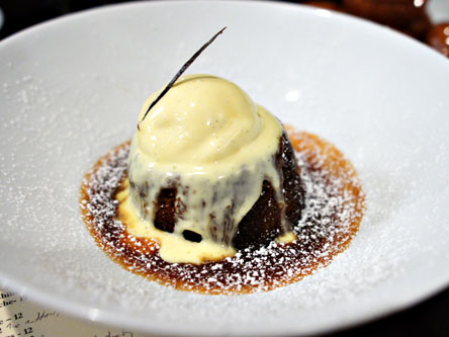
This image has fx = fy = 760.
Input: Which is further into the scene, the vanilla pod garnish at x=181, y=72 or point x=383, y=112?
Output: point x=383, y=112
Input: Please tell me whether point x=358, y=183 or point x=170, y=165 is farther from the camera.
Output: point x=358, y=183
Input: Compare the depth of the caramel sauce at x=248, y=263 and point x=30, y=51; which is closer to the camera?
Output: caramel sauce at x=248, y=263
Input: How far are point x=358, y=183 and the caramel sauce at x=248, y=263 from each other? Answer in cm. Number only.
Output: 7.3
